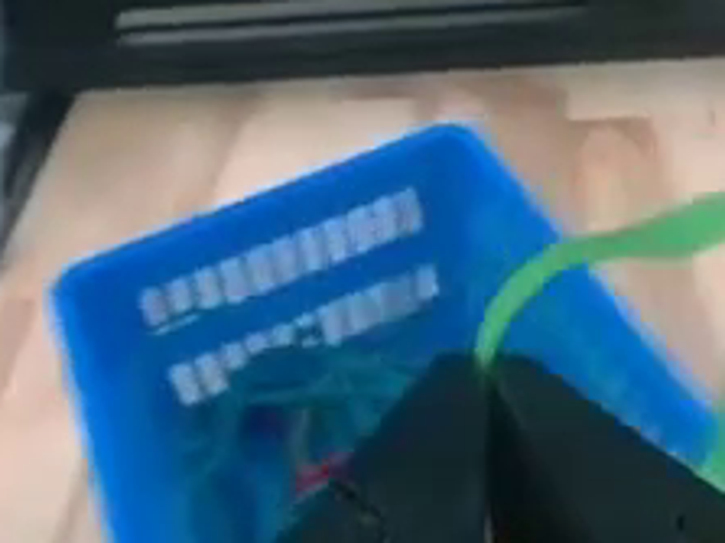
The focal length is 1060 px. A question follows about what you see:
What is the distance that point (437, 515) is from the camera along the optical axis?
0.071 m

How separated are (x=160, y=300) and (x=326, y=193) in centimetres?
4.9

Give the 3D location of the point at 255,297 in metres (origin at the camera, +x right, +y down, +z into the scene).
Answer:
(-0.028, 0.006, 0.276)

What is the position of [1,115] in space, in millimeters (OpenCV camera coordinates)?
(-131, -57, 382)

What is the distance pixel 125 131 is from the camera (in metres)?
0.387

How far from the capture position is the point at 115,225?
352mm

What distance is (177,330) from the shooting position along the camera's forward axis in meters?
0.271

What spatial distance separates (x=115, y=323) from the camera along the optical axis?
25.8cm

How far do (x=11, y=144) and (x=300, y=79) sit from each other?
107mm

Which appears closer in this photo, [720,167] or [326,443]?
[326,443]

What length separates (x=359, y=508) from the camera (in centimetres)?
7.2

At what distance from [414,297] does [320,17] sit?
5.82 inches

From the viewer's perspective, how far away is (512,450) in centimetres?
8.9

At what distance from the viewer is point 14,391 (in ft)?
1.013

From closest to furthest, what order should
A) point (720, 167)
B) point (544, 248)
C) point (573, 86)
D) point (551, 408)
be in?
point (551, 408)
point (544, 248)
point (720, 167)
point (573, 86)

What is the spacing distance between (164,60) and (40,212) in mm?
78

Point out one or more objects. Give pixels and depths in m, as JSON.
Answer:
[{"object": "bin", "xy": [284, 323], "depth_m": 0.283}]

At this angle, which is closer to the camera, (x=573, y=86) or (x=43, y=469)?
(x=43, y=469)
